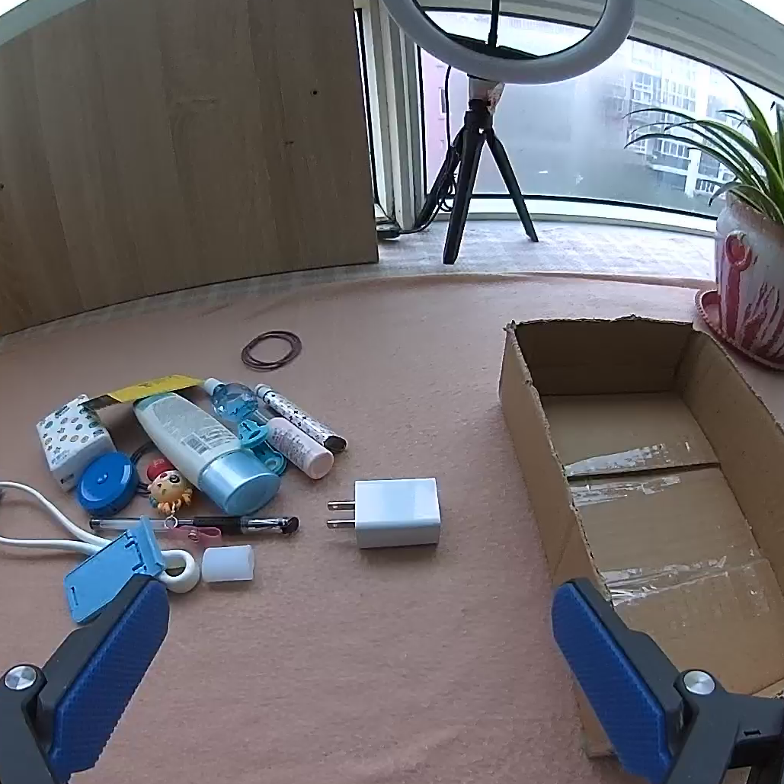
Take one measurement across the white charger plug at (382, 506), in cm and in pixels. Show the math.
Real size ≈ 3.7 cm
Edge pixels: (381, 480), (385, 546)
Size in the image = sqrt((385 - 381)^2 + (546 - 480)^2) = 66 px
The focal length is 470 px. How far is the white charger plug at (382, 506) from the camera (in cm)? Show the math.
Distance = focal length * real size / size in the image = 470 * 3.7 / 66 = 26.3 cm
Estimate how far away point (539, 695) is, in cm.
19.4
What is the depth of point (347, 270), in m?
0.501
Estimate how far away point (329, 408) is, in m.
0.344
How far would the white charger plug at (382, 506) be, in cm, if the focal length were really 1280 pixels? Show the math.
Distance = focal length * real size / size in the image = 1280 * 3.7 / 66 = 71.8 cm
